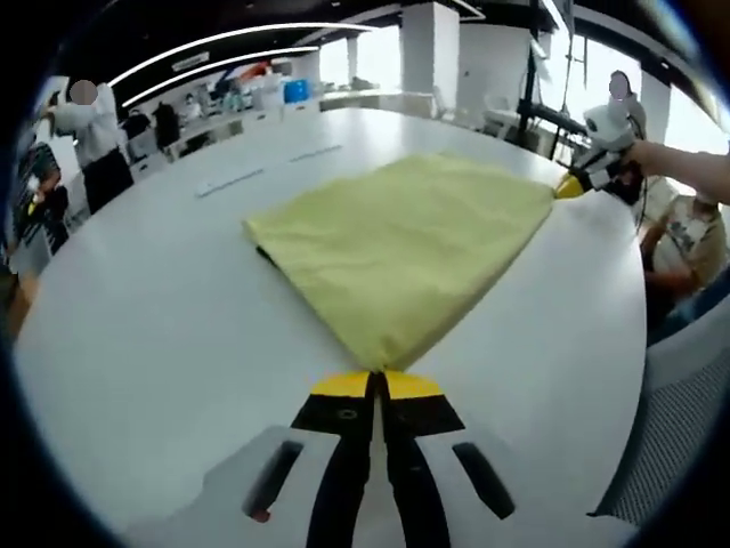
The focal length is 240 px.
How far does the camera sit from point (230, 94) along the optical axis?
135.21 inches

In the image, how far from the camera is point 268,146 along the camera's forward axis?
1.667 feet

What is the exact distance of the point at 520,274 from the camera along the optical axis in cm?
18.1

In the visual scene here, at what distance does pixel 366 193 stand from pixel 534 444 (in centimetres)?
27.9

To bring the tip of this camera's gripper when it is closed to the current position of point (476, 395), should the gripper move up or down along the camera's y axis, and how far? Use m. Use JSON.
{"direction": "down", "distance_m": 0.019}

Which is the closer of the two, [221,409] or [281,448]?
[281,448]

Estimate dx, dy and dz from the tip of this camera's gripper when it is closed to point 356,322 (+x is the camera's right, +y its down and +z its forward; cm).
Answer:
(-0.9, -1.9, 2.4)

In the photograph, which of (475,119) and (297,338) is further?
(475,119)

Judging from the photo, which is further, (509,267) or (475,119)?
(475,119)

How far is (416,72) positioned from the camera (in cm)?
296.2

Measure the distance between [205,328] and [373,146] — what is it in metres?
0.43

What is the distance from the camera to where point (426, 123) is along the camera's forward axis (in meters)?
0.65

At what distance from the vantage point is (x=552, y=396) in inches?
4.14

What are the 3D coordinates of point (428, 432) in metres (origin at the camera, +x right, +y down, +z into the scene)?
(0.017, 0.051, 0.063)

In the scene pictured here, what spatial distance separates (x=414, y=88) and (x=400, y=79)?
38.4cm

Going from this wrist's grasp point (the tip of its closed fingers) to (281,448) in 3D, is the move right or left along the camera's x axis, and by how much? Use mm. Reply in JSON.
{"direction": "left", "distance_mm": 25}

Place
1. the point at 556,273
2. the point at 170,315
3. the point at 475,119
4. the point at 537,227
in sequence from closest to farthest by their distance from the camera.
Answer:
the point at 170,315 → the point at 556,273 → the point at 537,227 → the point at 475,119

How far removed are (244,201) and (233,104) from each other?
5.31m

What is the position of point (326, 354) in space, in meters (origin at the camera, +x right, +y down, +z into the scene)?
(-0.029, 0.050, 0.137)

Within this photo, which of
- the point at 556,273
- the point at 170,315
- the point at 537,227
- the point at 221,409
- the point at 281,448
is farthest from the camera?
the point at 537,227

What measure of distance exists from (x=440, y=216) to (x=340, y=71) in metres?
5.84

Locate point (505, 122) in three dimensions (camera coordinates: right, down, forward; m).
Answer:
(1.113, -1.261, 1.566)

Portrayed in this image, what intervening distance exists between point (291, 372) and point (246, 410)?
37mm

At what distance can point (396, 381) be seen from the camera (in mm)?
100

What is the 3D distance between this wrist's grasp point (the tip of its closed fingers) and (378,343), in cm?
1.6

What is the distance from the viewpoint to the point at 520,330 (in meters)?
0.14

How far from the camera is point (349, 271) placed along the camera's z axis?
0.18 m
